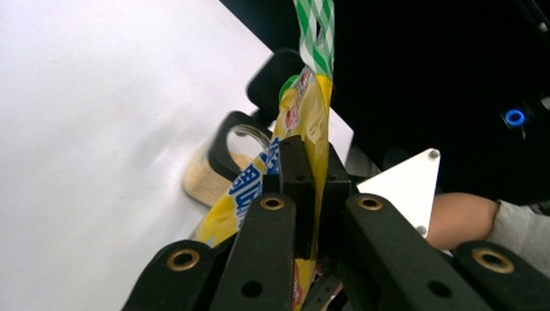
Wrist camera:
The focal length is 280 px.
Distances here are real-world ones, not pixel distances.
range the spot at (22, 86) to the spot at (278, 210) ... 0.304 m
nearer the camera, the spot at (439, 218) or the spot at (126, 232) ... the spot at (126, 232)
measured depth of the spot at (22, 86) ... 0.254 m
measured distance the spot at (142, 236) to the spot at (126, 232) ... 0.014 m
the spot at (278, 210) distance from lens ... 0.071 m
